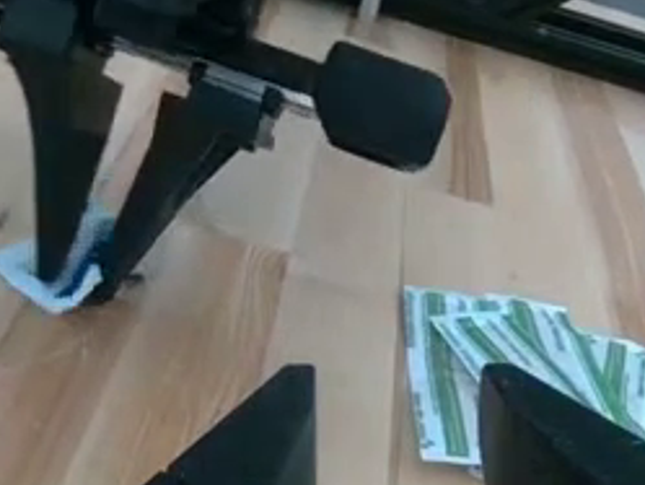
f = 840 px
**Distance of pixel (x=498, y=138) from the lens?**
45.7 cm

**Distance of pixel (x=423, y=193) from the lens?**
38.7 cm

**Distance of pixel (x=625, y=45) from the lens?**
59.8 cm

